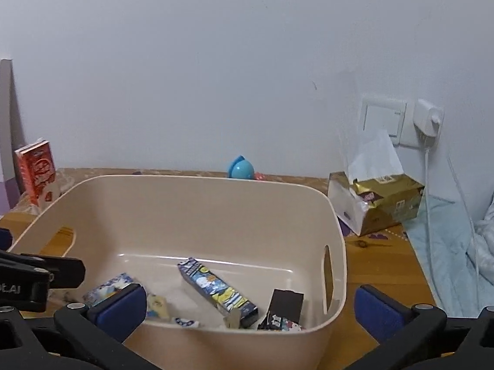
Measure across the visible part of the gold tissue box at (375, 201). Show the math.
True span ≈ 8.3 cm
Edge pixels: (374, 232), (376, 178)
Span in the image = √((376 - 374)² + (232 - 178)²) = 54 px
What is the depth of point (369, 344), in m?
0.307
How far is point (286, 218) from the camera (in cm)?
36.8
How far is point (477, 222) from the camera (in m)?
0.591
